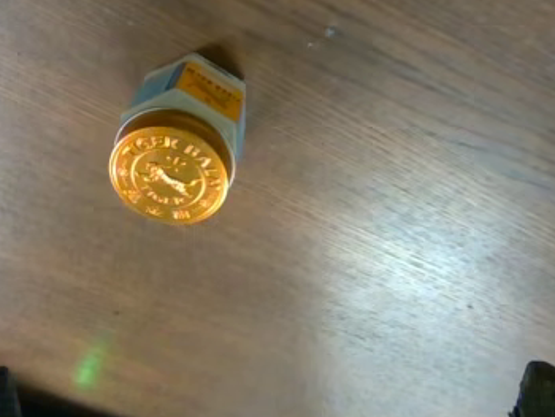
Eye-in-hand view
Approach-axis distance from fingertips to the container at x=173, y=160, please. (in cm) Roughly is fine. 8
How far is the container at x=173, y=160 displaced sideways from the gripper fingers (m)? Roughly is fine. left by 0.03
